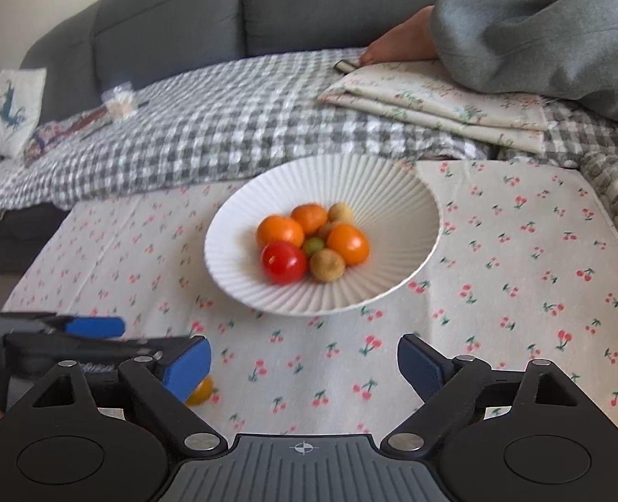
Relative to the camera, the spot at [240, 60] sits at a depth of 0.832 meters.
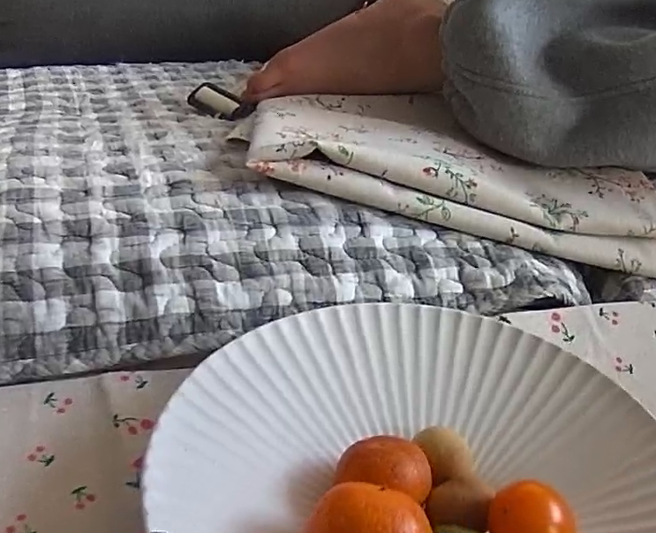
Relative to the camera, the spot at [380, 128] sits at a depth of 0.495 meters.
